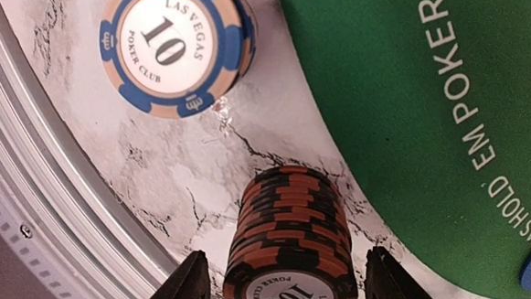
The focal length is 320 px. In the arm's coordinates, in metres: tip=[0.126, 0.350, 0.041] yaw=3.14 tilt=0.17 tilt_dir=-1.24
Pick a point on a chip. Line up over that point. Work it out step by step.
Chip: pixel (171, 31)
Where the gripper would land: (288, 267)
Gap right in the picture: about -0.027 m
Gap up in the picture: about 0.074 m
Picture right, in the arm's axes = (cos(yaw), sin(yaw)) = (cos(3.14), sin(3.14)) = (-1.000, 0.002)
Picture up, in the arm's axes = (-sin(yaw), cos(yaw)) = (-0.002, -1.000)
Move = gap right * picture right + gap up * picture up = -0.027 * (-1.000, 0.002) + 0.074 * (-0.002, -1.000) = (0.027, -0.074) m
Target = tip + move = (0.126, 0.350) + (0.027, -0.074) = (0.153, 0.276) m
Distance to move = sqrt(0.027^2 + (-0.074)^2) = 0.079 m
Lined up before the move (within 0.02 m)? 0.079 >= 0.02, so no
